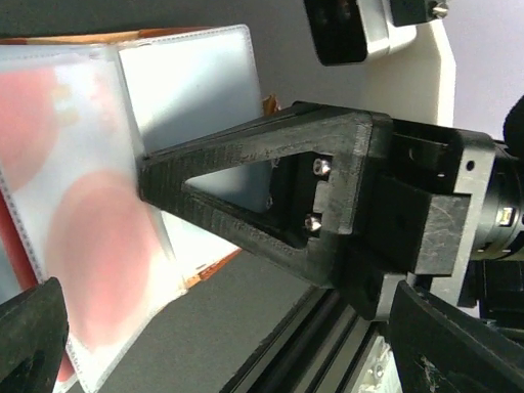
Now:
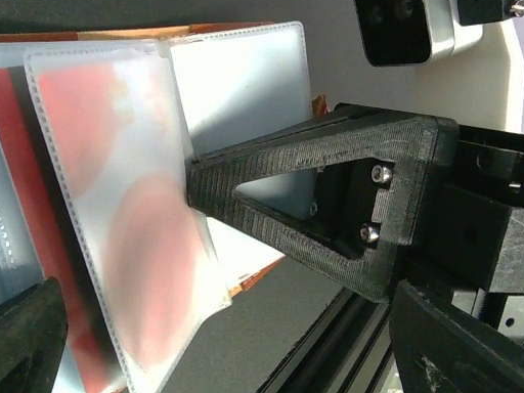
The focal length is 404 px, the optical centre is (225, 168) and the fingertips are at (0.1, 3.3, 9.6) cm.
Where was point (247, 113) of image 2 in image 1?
[198, 111]
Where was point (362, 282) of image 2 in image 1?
[307, 269]
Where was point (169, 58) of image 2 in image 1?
[116, 62]
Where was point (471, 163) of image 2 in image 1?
[405, 155]
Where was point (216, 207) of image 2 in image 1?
[167, 200]
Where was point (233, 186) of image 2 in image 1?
[182, 180]
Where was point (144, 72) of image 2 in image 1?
[89, 75]
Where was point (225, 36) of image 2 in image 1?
[173, 39]
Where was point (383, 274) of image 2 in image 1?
[326, 262]
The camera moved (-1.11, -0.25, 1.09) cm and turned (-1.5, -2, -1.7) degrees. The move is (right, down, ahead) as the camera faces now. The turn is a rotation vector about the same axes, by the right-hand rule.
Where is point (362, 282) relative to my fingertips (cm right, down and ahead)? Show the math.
Same point in image 1: (307, 269)
Lens distortion: small
With the camera's turn undone = (307, 269) rotated by (1.5, 2, 1.7) degrees = (318, 261)
Shift in x = 318 - 362 = -44 px
Pixels from centre = 318 - 225 = 93 px
Depth = (focal length * move right - pixels from centre * move ahead) / shift = (404 * (-1.11) - 93 * 1.09) / (-44) = (-448.44 - 101.37) / (-44) = -549.81 / (-44) = 12.5 cm
Right of the camera = (x - centre x) * depth / focal length = (362 - 225) * 12.5 / 404 = 4.2 cm
Down from the camera = (y - centre y) * depth / focal length = (282 - 168) * 12.5 / 404 = 3.5 cm
From the fingertips = (right, down, depth) - fingertips = (4.2, 3.5, 12.5) - (0.1, 3.3, 9.6) = (4.1, 0.2, 2.9) cm
If I closed now, would that point be between the fingertips? no
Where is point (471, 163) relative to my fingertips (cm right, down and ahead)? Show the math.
Same point in image 1: (405, 155)
Lens distortion: small
With the camera's turn undone = (405, 155) rotated by (1.5, 2, 1.7) degrees = (423, 150)
Shift in x = 423 - 471 = -48 px
Pixels from centre = 423 - 225 = 198 px
Depth = (focal length * move right - pixels from centre * move ahead) / shift = (404 * (-1.11) - 198 * 1.09) / (-48) = (-448.44 - 215.82) / (-48) = -664.26 / (-48) = 13.8 cm
Right of the camera = (x - centre x) * depth / focal length = (471 - 225) * 13.8 / 404 = 8.4 cm
Down from the camera = (y - centre y) * depth / focal length = (163 - 168) * 13.8 / 404 = -0.2 cm
From the fingertips = (right, down, depth) - fingertips = (8.4, -0.2, 13.8) - (0.1, 3.3, 9.6) = (8.3, -3.5, 4.2) cm
If I closed now, would that point be between the fingertips? no
